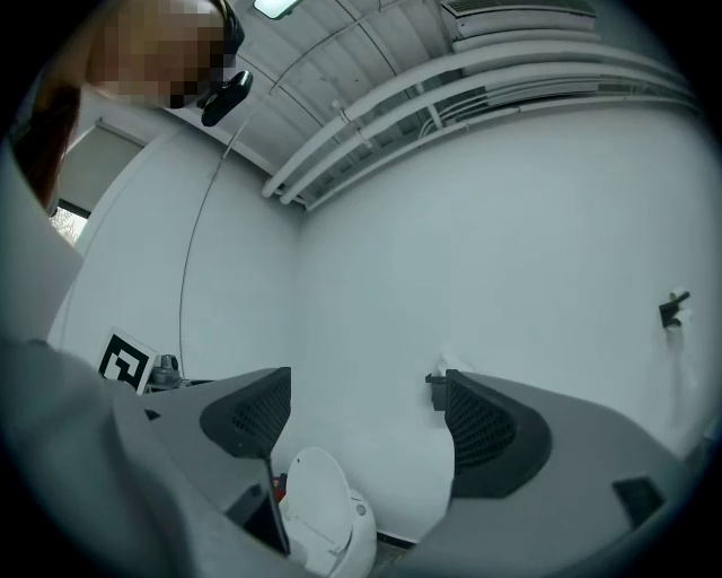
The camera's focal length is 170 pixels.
| distance between the surface at 442,315 and the holder seen at 437,388 | 296mm. |
| distance camera to the holder seen at 437,388 | 518mm. |
| lens-to-surface at 253,149 distance | 1060mm. |
| the surface at 442,315 depth value | 677mm. |
